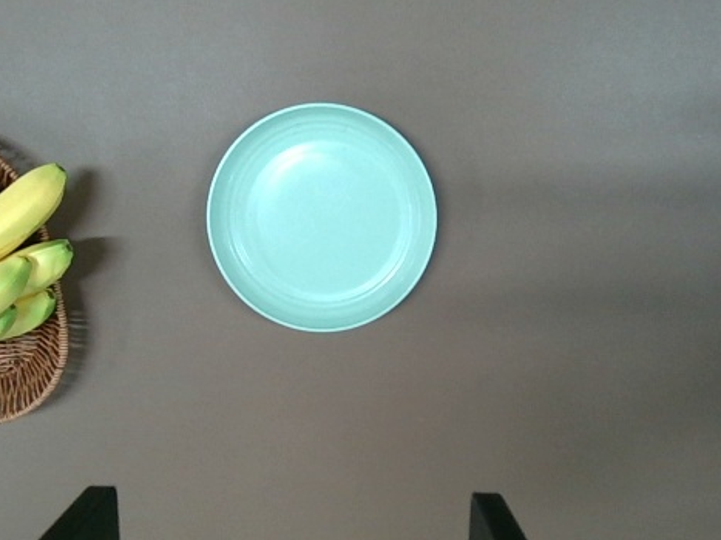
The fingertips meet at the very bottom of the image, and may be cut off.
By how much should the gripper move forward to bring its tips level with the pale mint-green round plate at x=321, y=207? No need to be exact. approximately 38 cm
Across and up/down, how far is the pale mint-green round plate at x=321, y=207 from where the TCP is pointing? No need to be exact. 0 cm right, 11 cm up
